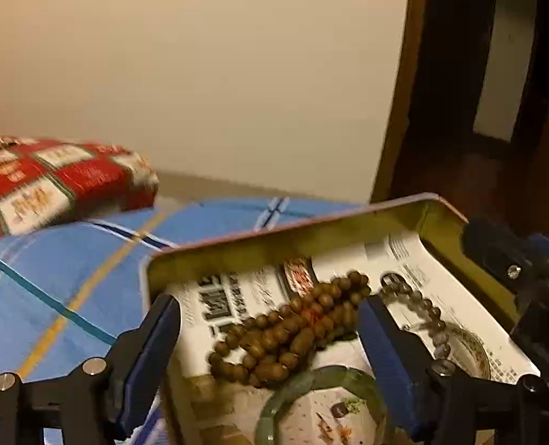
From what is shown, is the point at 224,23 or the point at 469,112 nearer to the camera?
the point at 224,23

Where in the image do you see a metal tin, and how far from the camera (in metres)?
[307, 227], 0.194 metres

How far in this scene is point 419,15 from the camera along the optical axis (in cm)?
87.5

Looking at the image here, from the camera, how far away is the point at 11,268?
7.05 inches

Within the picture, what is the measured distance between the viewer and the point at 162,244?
0.224 meters

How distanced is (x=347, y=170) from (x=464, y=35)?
6.449 ft

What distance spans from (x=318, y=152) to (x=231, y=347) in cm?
115.2

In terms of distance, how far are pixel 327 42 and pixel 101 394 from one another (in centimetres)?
116.7

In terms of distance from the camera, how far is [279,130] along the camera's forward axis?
1.226 meters

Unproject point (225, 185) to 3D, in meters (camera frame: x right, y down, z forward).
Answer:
(-0.211, -0.160, 1.406)

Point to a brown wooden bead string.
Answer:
[291,330]

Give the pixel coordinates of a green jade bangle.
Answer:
[317, 430]

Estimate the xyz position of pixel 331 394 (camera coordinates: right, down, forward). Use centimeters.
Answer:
(2.9, 8.7, 15.0)

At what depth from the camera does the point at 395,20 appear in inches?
35.84

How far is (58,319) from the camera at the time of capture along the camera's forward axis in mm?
162

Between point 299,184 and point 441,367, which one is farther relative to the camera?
point 299,184

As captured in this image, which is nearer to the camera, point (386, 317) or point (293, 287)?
point (386, 317)

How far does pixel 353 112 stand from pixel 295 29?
1.194 feet

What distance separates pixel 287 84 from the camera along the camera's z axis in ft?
3.663

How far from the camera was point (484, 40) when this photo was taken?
6.636 ft
